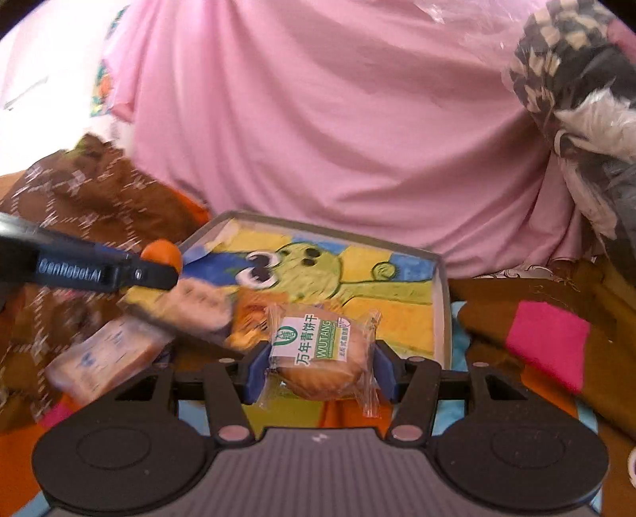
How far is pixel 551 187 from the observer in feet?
1.16

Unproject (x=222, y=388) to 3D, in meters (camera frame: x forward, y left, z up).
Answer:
(0.075, 0.028, -0.031)

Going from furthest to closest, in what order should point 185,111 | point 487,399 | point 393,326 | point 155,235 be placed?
point 185,111 > point 155,235 > point 393,326 > point 487,399

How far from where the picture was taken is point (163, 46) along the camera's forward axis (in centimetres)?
39.1

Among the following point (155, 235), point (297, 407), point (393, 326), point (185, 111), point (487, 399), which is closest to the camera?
point (487, 399)

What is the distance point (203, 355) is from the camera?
0.28 metres

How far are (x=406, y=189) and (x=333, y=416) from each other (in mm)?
320

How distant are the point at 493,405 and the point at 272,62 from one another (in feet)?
1.72

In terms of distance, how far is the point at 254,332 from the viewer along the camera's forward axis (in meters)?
0.28

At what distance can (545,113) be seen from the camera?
0.22 metres

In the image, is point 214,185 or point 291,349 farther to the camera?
point 214,185

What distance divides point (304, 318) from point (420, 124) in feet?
1.26

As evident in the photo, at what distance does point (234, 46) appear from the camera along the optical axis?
396 mm

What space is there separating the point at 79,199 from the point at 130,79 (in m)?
0.34

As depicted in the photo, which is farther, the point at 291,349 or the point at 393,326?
the point at 393,326

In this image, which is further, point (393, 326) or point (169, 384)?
point (393, 326)

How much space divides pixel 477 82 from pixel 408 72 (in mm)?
112

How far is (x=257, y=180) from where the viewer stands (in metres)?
0.45

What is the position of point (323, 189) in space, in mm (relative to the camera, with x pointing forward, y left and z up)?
(430, -3, 131)

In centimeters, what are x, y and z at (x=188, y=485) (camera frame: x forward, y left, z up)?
(3.8, 2.3, -3.6)

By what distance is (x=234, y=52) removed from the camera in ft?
1.31

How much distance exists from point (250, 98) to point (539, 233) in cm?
51.8

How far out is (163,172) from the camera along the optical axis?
0.48 meters
